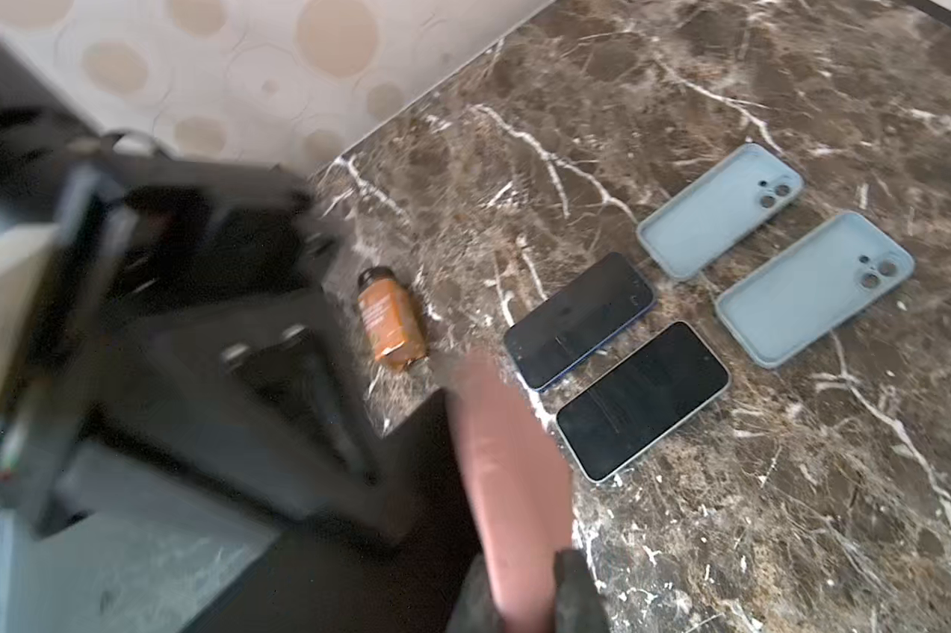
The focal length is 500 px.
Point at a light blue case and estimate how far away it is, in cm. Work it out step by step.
Pixel: (822, 281)
Endpoints: (736, 338), (887, 236)
Span in pixels = sqrt((887 - 736)^2 + (338 - 236)^2) = 182 px
True span: about 15.5 cm
Depth = focal length * true span / span in pixels = 500 * 15.5 / 182 = 42.6 cm
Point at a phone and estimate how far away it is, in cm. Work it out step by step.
Pixel: (672, 378)
Endpoints: (615, 367), (666, 435)
Span in pixels = sqrt((666 - 615)^2 + (435 - 367)^2) = 85 px
True span: about 7.0 cm
Depth = focal length * true span / span in pixels = 500 * 7.0 / 85 = 41.2 cm
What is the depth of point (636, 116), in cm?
57.8
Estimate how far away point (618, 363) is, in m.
0.46
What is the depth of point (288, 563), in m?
0.12
